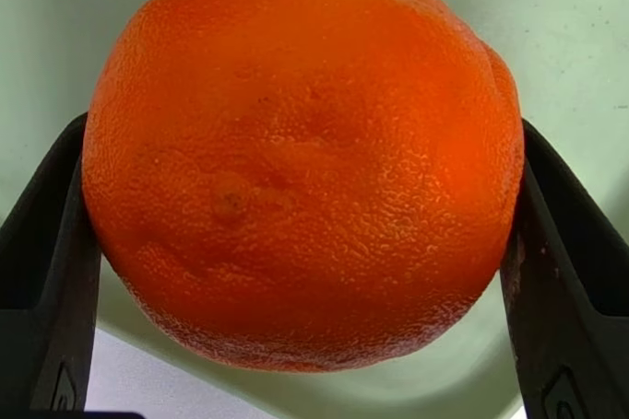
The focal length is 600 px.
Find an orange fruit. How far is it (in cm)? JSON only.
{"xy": [302, 142], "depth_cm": 7.7}
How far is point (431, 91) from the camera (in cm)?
7.7
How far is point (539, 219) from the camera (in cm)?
8.9
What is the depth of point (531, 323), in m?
0.090
